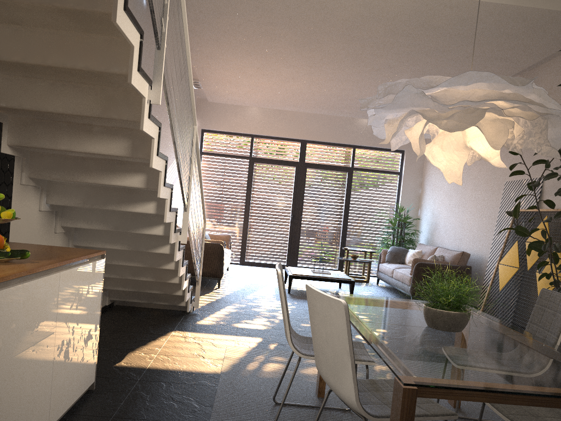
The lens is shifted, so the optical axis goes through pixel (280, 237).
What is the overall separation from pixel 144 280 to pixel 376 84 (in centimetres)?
502

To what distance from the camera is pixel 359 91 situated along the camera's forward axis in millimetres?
8268

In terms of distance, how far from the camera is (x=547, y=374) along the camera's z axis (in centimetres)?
184

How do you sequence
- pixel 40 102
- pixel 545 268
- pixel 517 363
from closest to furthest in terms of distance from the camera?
pixel 517 363 < pixel 40 102 < pixel 545 268

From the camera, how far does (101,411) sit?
2775mm

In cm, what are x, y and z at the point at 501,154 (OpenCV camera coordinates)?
(335, -125, 736)

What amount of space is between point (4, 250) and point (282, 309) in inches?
55.2

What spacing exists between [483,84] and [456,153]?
1.06 feet

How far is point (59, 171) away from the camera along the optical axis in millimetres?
3179

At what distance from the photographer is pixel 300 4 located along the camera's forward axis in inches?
199

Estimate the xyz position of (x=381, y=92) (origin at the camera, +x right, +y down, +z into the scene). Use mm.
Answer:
(460, -656, 2207)

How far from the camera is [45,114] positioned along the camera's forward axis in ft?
8.80

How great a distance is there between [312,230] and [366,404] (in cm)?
896

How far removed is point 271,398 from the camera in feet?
10.5

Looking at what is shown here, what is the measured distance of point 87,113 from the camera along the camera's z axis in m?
2.60

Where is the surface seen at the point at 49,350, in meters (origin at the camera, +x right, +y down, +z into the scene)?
(-1.10, 0.54, 2.30)

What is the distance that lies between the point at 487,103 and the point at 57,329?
2.27m

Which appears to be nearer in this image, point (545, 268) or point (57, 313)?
point (57, 313)

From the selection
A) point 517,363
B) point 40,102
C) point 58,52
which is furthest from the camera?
point 40,102

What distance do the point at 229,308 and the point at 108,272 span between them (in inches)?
69.6

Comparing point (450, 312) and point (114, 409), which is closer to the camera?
point (450, 312)

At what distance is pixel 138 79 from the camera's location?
7.82 feet

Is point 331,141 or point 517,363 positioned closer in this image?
point 517,363
